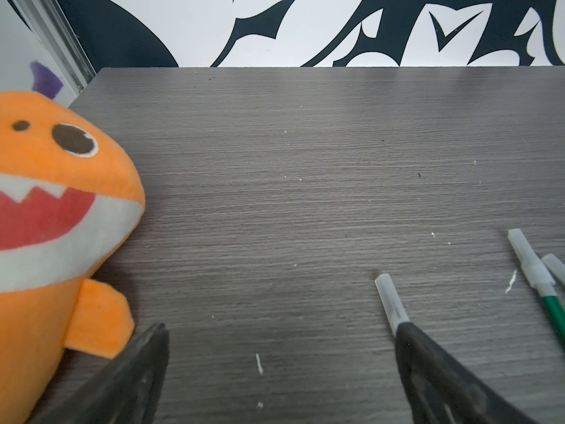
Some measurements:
The camera is separated from the plush at (6, 219) by 10.6 centimeters.
distance from point (299, 127) to the plush at (6, 219) is roughly 25.2 centimeters
The camera is separated from point (158, 102) by 31.3 centimeters.
Judging by eye, point (200, 104) is 31.2 centimeters from the camera.
